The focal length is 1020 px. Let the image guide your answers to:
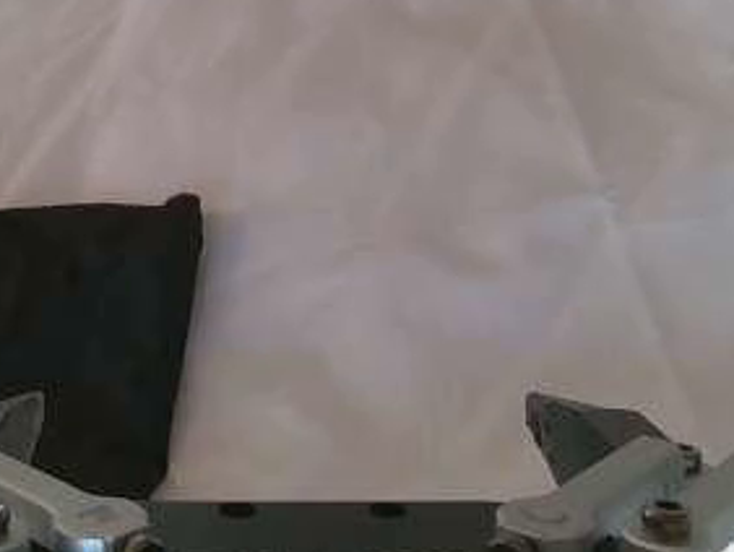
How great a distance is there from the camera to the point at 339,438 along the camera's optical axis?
36.3cm

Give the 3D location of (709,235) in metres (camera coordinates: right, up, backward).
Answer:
(0.119, 0.015, -0.376)

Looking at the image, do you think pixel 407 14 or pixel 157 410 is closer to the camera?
pixel 157 410

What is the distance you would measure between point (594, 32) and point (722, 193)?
0.14 meters

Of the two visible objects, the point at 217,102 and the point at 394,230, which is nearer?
the point at 394,230

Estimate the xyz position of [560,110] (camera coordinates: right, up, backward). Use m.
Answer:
(0.084, 0.073, -0.456)

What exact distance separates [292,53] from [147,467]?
0.908ft

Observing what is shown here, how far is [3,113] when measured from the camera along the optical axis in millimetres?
634

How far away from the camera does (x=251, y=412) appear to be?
0.39 metres

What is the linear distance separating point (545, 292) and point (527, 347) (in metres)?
0.03

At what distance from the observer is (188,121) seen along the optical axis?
0.55 m

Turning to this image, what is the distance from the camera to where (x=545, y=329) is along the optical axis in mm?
371

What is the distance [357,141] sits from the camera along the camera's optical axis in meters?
0.49

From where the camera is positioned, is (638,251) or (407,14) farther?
(407,14)

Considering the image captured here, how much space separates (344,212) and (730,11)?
193 millimetres

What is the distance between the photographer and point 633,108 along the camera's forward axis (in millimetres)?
441

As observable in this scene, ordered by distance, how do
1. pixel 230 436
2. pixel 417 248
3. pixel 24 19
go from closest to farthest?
pixel 230 436 < pixel 417 248 < pixel 24 19

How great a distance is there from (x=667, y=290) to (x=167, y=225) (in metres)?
0.22

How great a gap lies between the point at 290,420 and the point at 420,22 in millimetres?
263

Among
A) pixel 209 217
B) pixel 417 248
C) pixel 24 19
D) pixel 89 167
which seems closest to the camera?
pixel 417 248

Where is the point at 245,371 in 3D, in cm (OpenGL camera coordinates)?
(-4.8, -3.7, -40.1)

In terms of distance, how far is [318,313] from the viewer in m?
0.41

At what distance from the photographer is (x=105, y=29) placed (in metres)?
0.68
